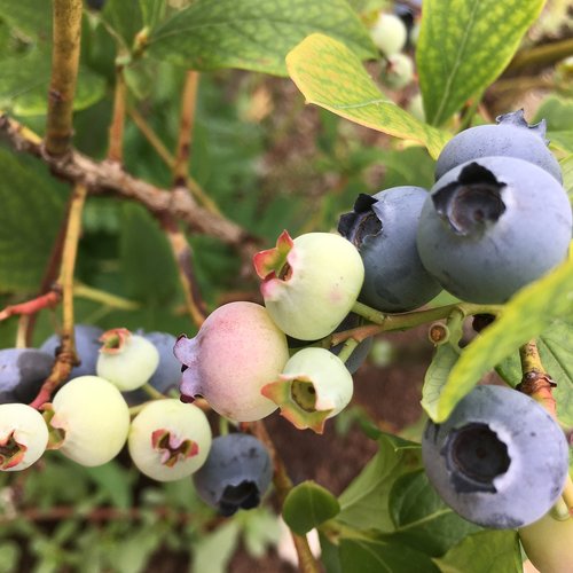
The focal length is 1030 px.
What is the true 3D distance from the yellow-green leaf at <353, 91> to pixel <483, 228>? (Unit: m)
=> About 0.035 m
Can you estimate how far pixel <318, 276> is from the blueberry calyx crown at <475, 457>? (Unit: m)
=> About 0.025 m
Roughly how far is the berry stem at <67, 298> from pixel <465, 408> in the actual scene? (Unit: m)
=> About 0.077 m
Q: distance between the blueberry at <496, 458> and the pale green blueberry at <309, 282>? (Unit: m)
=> About 0.027 m
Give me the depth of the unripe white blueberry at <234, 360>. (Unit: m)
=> About 0.112 m
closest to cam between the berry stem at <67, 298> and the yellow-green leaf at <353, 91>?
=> The yellow-green leaf
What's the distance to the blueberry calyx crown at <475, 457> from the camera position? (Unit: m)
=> About 0.109 m
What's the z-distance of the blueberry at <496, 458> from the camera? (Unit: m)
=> About 0.108 m
